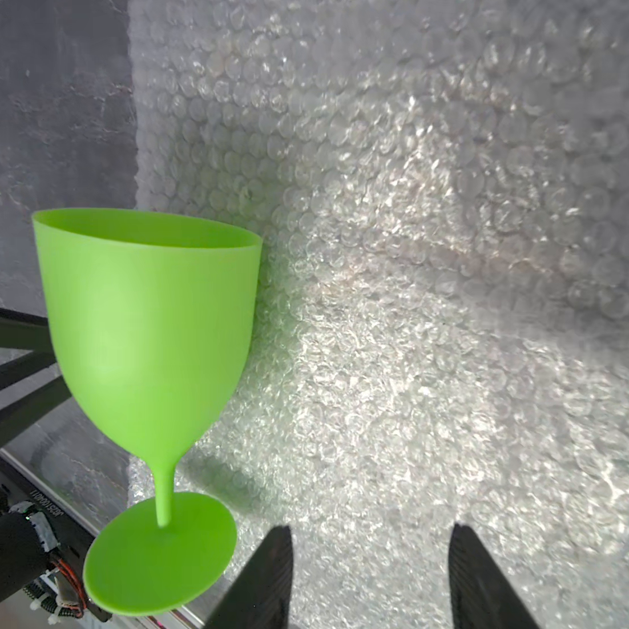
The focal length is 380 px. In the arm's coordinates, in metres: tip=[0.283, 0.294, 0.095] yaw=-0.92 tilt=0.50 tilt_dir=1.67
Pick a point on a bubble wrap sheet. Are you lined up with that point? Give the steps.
Bubble wrap sheet: pixel (579, 210)
Spot straight below the gripper: (449, 418)
Error right in the picture: about 0.041 m
Error up in the picture: about 0.081 m
Picture right, in the arm's axes = (cos(yaw), sin(yaw)) = (cos(-0.92), sin(-0.92)) = (0.606, -0.796)
Picture up, in the arm's axes = (-sin(yaw), cos(yaw)) = (0.796, 0.606)
Move = error right * picture right + error up * picture up = 0.041 * (0.606, -0.796) + 0.081 * (0.796, 0.606) = (0.089, 0.016) m
New position = tip + move = (0.283, 0.294) + (0.089, 0.016) = (0.372, 0.310) m
Length of the move = sqrt(0.089^2 + 0.016^2) = 0.090 m
Lined up (within 0.02 m)? 0.090 >= 0.02, so no
